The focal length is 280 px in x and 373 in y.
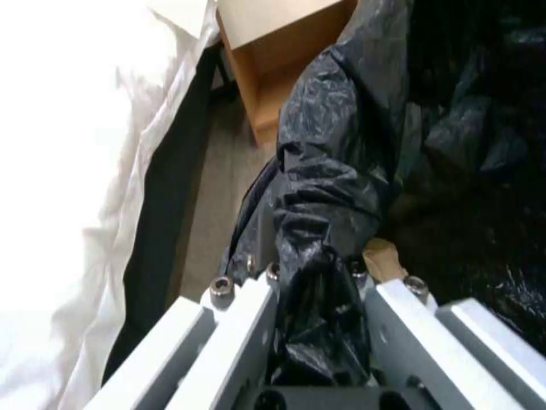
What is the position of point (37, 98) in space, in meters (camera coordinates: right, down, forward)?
(-0.230, -0.077, 0.270)

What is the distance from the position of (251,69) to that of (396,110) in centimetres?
94.7

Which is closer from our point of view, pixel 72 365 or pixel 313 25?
pixel 72 365

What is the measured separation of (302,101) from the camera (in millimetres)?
134

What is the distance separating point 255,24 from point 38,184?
0.642 metres

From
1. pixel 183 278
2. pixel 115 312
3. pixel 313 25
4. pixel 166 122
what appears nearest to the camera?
pixel 115 312

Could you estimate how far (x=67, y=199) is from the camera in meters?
0.269

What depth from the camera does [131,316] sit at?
410 mm

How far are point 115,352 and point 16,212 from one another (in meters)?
0.206

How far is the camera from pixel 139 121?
1.375 ft

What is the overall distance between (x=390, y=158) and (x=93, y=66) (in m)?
0.366

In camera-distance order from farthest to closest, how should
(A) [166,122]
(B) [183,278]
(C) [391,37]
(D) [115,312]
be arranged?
(B) [183,278] → (A) [166,122] → (D) [115,312] → (C) [391,37]

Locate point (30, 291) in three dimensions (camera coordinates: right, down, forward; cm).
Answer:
(-19.2, 5.2, 21.9)

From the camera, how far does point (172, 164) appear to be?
59.9cm

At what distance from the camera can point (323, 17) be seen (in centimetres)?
98.7

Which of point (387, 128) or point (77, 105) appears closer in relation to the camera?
point (387, 128)

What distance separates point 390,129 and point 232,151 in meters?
0.935

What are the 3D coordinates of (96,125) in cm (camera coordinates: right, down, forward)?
(-21.1, -7.0, 33.1)

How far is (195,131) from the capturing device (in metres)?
0.754

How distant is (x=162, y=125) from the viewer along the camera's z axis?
0.495 metres

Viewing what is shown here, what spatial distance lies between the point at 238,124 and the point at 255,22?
40.7cm

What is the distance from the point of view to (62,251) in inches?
9.82

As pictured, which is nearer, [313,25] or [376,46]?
[376,46]
